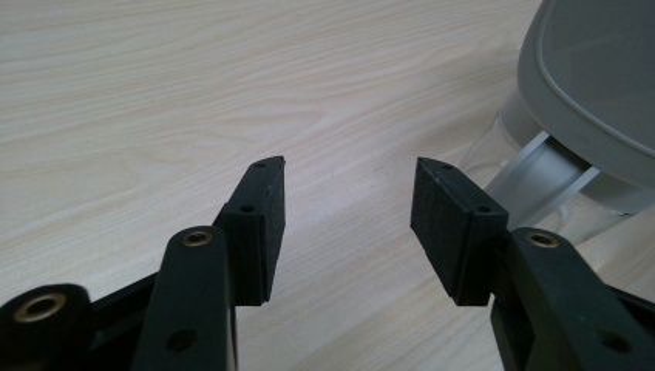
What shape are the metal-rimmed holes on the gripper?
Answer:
Round, like small rings.
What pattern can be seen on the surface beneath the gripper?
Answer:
It has a light, streaky wood grain.
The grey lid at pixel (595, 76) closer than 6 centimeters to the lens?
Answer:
no
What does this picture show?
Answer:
A black two-fingered gripper is open above a pale wooden surface, with a clear container with a grey top on the right.
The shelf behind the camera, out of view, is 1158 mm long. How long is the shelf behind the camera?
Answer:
The shelf behind the camera is 1158 mm long.
